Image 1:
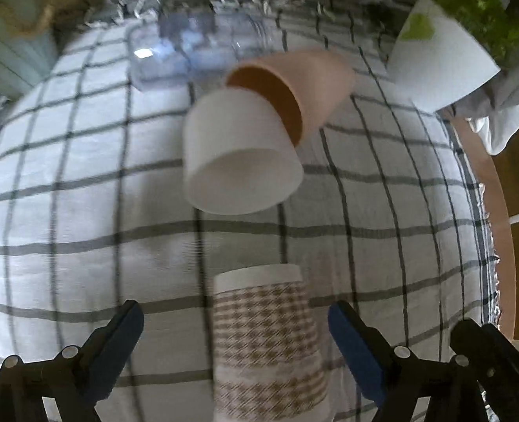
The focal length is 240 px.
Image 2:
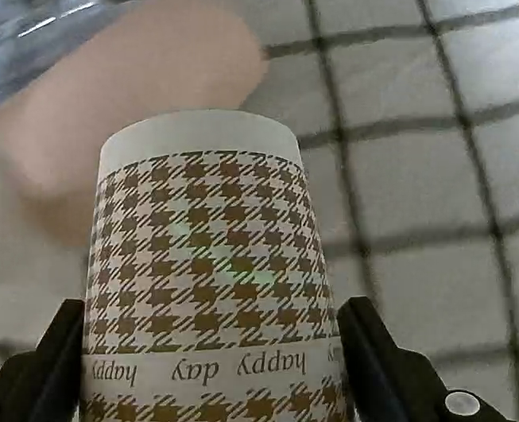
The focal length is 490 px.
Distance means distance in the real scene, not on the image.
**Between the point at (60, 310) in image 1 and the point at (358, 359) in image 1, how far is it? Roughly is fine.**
Approx. 20 cm.

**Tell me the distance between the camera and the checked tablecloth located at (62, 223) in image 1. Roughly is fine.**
Approx. 14 cm.

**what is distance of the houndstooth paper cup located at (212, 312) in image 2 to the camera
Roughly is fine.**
Approx. 8 cm.

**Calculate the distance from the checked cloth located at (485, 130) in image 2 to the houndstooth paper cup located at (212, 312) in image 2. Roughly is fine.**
Approx. 17 cm.

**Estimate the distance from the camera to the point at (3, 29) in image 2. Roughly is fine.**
Approx. 22 cm.

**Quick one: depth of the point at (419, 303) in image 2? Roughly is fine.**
Approx. 18 cm.

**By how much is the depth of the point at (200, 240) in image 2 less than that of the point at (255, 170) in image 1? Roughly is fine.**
5 cm.

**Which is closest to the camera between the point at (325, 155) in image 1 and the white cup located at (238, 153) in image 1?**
The white cup located at (238, 153) in image 1.

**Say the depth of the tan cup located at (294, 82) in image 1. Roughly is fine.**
Approx. 13 cm.

